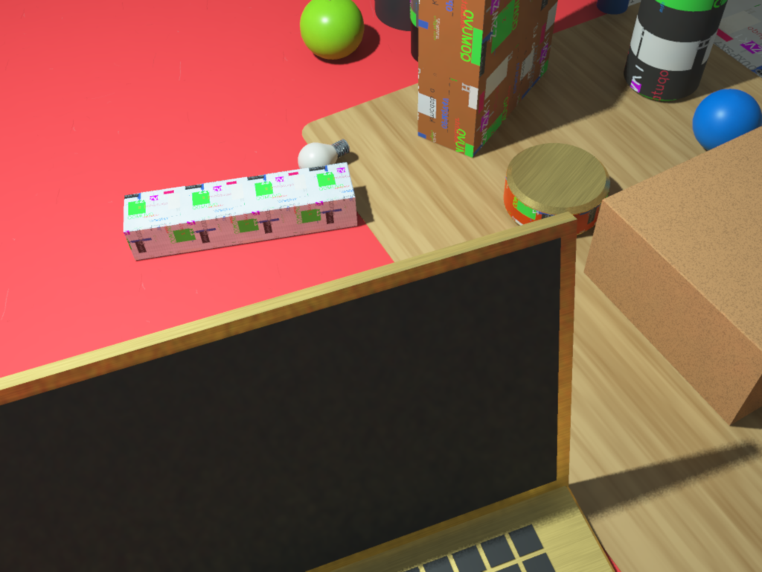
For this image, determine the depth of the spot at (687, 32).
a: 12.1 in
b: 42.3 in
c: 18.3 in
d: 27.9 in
d
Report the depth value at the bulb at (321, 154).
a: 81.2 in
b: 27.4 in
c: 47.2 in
b
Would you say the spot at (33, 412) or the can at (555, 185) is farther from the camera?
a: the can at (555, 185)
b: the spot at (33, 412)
a
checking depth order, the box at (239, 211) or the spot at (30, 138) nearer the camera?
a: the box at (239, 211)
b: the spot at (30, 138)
a
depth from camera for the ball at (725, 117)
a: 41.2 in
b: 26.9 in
b
